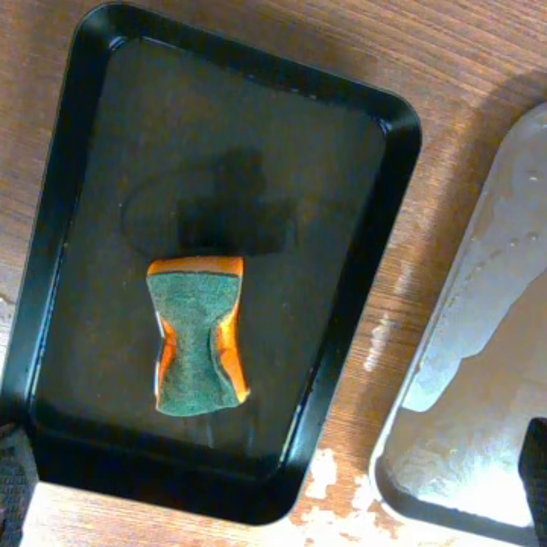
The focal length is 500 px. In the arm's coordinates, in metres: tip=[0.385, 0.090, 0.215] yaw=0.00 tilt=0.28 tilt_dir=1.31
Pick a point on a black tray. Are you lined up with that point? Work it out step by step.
Black tray: at (230, 152)
Going straight down, the gripper lands at: (253, 262)
Error right in the image: about -0.014 m
Error up in the image: about 0.067 m
Image right, in the arm's axes = (cos(yaw), sin(yaw)) = (cos(0.00), sin(0.00)) = (1.000, 0.000)
Image up, in the arm's axes = (-sin(yaw), cos(yaw)) = (0.000, 1.000)
Move = error right * image right + error up * image up = -0.014 * (1.000, 0.000) + 0.067 * (0.000, 1.000) = (-0.014, 0.067) m
Target = tip + move = (0.385, 0.090) + (-0.014, 0.067) = (0.371, 0.157) m
Length of the move = sqrt((-0.014)^2 + 0.067^2) = 0.068 m
Lined up (within 0.02 m)? 0.068 >= 0.02, so no
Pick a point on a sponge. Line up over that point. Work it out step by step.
Sponge: at (193, 283)
Going straight down, the gripper lands at: (253, 262)
Error right in the image: about -0.034 m
Error up in the image: about -0.007 m
Image right, in the arm's axes = (cos(yaw), sin(yaw)) = (cos(0.00), sin(0.00)) = (1.000, 0.000)
Image up, in the arm's axes = (-sin(yaw), cos(yaw)) = (0.000, 1.000)
Move = error right * image right + error up * image up = -0.034 * (1.000, 0.000) + (-0.007) * (0.000, 1.000) = (-0.034, -0.007) m
Target = tip + move = (0.385, 0.090) + (-0.034, -0.007) = (0.351, 0.083) m
Length of the move = sqrt((-0.034)^2 + (-0.007)^2) = 0.035 m
Lined up already (within 0.02 m)? 0.035 >= 0.02, so no
